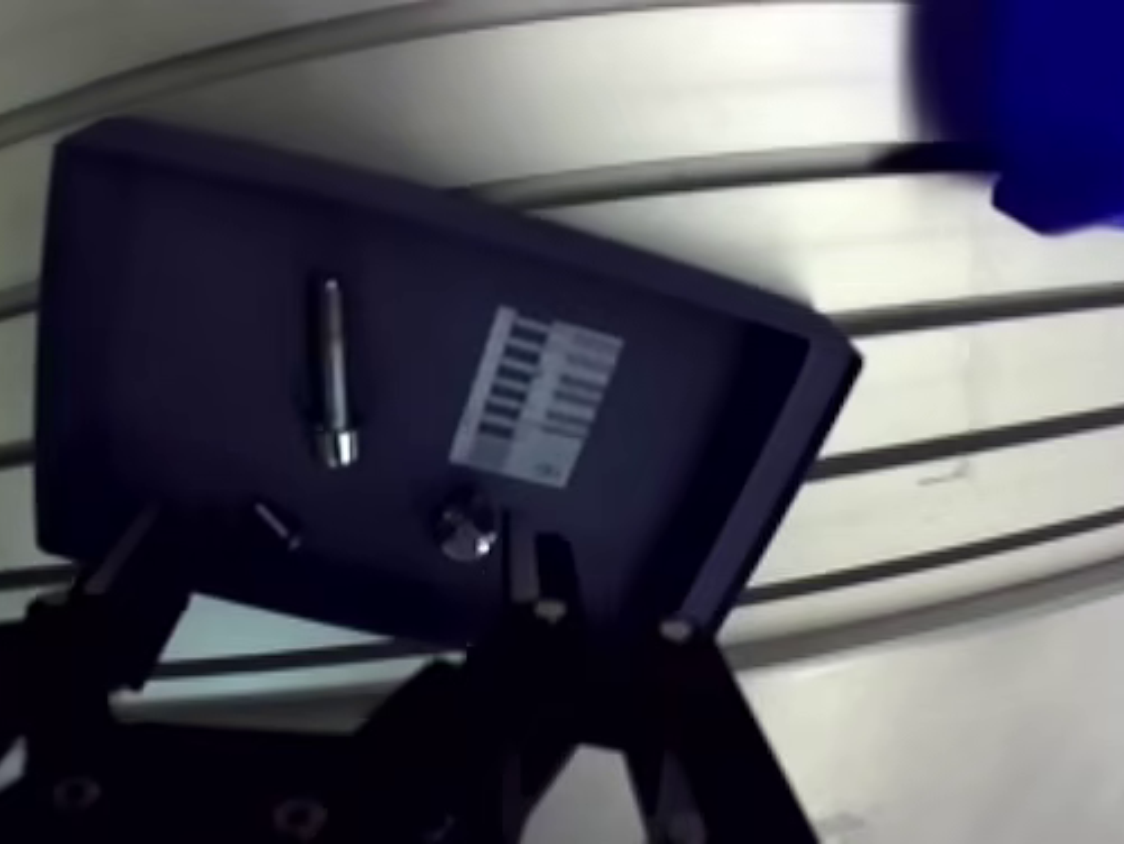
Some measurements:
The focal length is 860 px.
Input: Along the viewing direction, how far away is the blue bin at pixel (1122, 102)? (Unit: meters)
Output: approx. 0.143 meters
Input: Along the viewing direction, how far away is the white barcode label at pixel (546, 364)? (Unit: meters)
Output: approx. 0.236 meters
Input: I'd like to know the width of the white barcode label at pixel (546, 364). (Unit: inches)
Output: approx. 1.4 inches
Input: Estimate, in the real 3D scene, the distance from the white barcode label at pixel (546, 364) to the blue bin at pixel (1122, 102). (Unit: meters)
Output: approx. 0.166 meters
